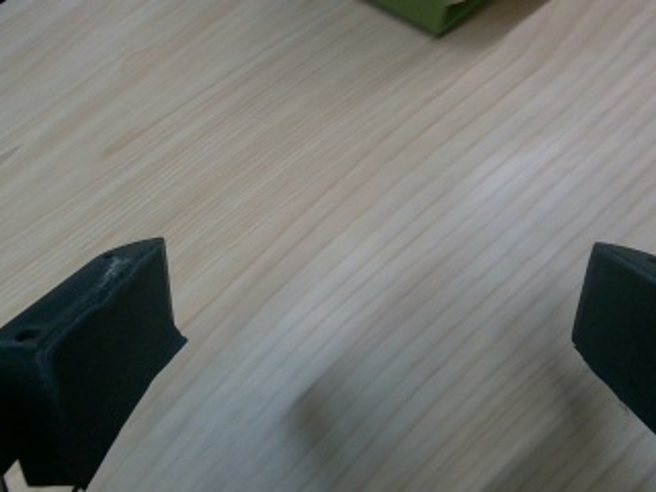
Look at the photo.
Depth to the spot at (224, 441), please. 0.120 m.
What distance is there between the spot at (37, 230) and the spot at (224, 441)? 0.132 m.
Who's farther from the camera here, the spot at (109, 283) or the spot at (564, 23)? The spot at (564, 23).
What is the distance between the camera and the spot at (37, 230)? 0.189 m.
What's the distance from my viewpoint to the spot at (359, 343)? 0.122 m.
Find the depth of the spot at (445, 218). 0.133 m.
